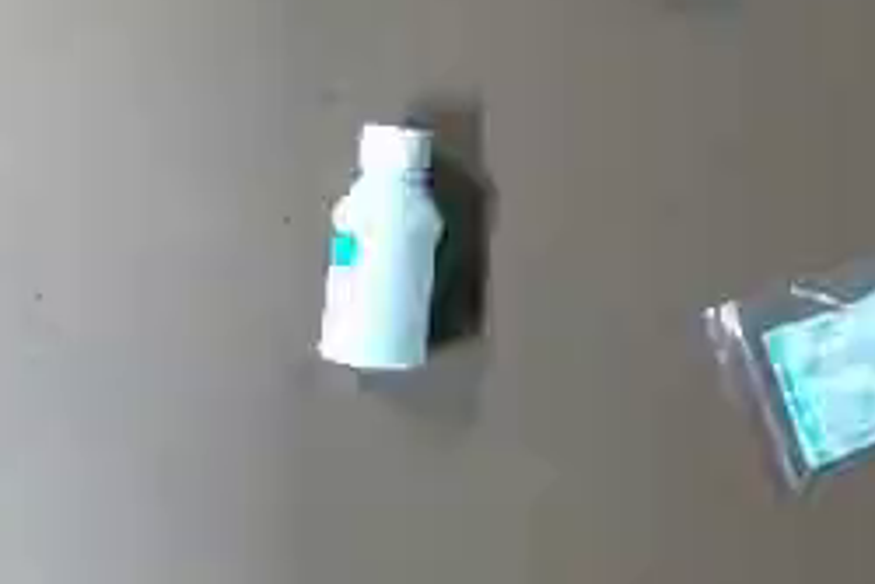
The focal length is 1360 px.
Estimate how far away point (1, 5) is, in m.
0.58
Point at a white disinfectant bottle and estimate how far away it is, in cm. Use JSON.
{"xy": [390, 218], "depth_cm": 54.9}
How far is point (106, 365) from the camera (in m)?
0.60
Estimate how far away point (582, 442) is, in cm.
60.3
